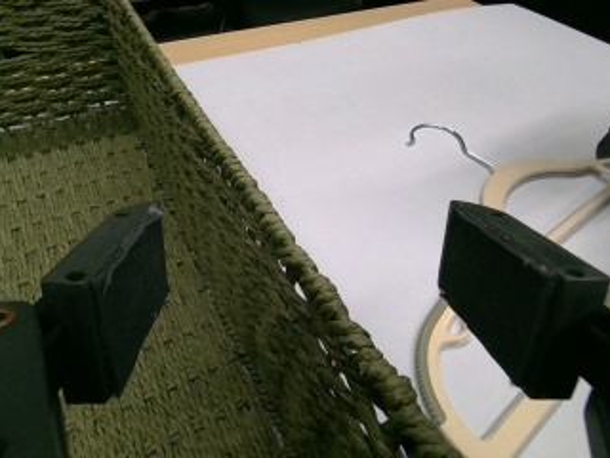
Which is farther from the spot the photo was taken from, the spot at pixel (126, 260) or the spot at pixel (191, 128)?
Answer:
The spot at pixel (191, 128)
From where this photo was taken, how far away is the spot at pixel (250, 186), in inches? Round it.
Answer:
Approximately 6 inches
The spot at pixel (119, 119): less than 20 inches from camera?
Answer:
Yes
Do you think the spot at pixel (569, 27) or the spot at pixel (591, 374) is closer to the camera?
Answer:
The spot at pixel (591, 374)
Estimate how far from the lens the spot at pixel (599, 346) is. Give it in inches. Round it.
Answer:
Approximately 3 inches
Straight-line distance, the spot at pixel (126, 260) to the spot at pixel (599, 346), in inches? Round it.
Answer:
Approximately 3 inches
